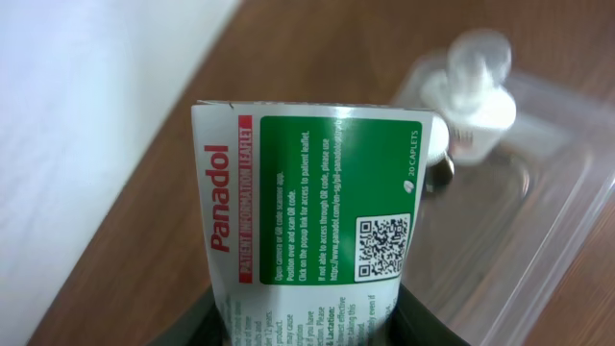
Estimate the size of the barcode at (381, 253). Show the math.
True size: about 1.4 cm
Edges: (381, 278), (383, 215)
Size in pixels = sqrt((383 - 381)^2 + (278 - 215)^2) = 63 px
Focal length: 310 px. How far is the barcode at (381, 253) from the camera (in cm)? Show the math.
Depth = focal length * true size / size in pixels = 310 * 1.4 / 63 = 6.9 cm
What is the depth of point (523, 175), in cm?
27.0
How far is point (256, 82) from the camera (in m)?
0.382
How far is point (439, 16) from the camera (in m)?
0.319
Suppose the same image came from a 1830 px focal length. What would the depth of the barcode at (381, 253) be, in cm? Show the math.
Depth = focal length * true size / size in pixels = 1830 * 1.4 / 63 = 40.7 cm
